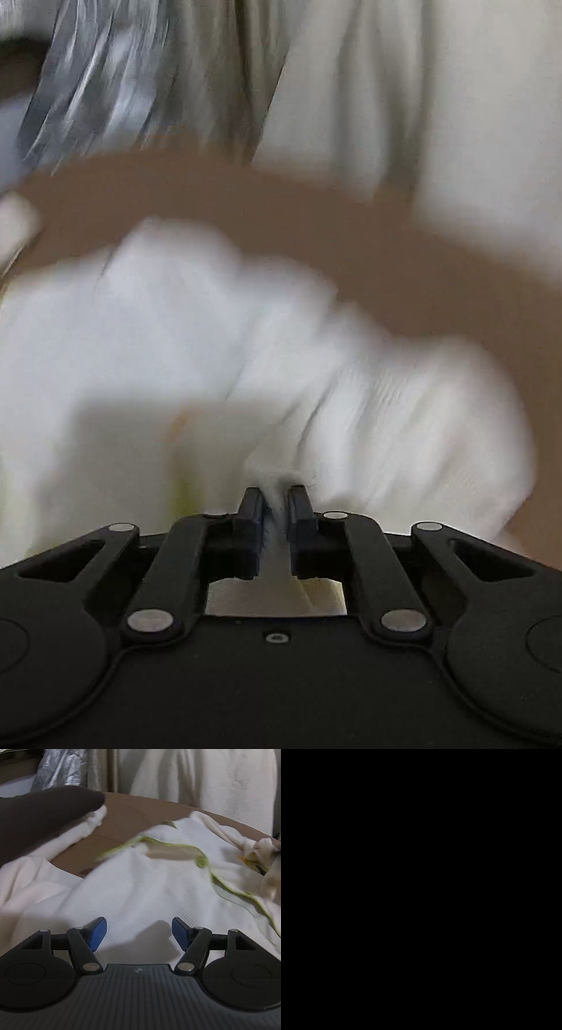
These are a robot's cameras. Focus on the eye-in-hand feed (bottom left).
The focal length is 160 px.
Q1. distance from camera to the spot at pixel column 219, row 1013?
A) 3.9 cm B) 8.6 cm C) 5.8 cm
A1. A) 3.9 cm

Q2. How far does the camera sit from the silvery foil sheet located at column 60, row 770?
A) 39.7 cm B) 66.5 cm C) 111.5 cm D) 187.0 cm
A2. B) 66.5 cm

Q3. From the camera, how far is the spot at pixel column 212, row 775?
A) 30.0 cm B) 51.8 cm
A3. B) 51.8 cm

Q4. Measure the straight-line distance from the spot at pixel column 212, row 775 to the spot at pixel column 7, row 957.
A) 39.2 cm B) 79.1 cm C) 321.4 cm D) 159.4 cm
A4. B) 79.1 cm

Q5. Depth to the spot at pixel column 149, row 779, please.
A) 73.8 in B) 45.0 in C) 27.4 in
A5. C) 27.4 in

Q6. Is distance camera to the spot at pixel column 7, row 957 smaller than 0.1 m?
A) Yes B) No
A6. A) Yes

